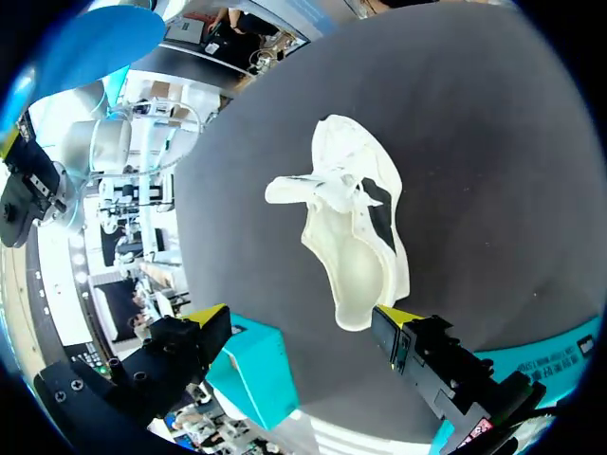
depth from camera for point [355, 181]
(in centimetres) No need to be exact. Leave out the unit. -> 21
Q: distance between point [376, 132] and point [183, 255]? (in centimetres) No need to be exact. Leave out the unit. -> 92
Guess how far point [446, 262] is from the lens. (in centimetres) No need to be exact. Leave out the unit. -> 22
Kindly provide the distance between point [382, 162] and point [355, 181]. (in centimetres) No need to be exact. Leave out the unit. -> 6
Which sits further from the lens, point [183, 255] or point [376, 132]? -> point [183, 255]
